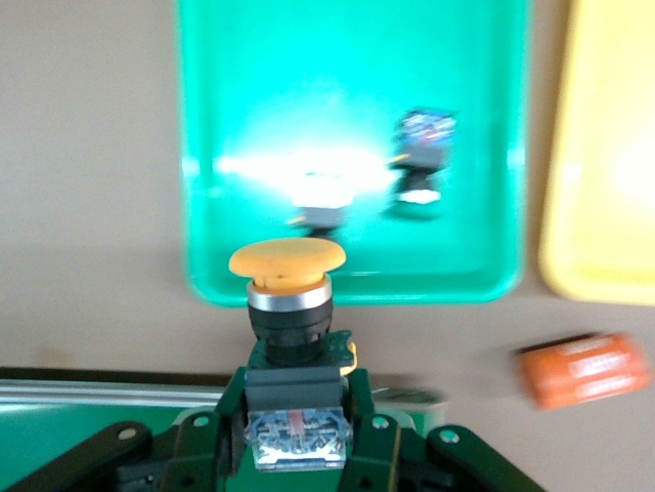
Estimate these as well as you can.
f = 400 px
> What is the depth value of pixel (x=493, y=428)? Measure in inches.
13.4
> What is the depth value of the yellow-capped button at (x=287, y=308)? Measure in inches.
5.2
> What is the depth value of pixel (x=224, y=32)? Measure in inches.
11.9
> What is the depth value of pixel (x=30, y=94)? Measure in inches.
12.0
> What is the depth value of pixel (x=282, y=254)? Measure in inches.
5.6
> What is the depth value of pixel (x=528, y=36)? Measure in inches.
11.3
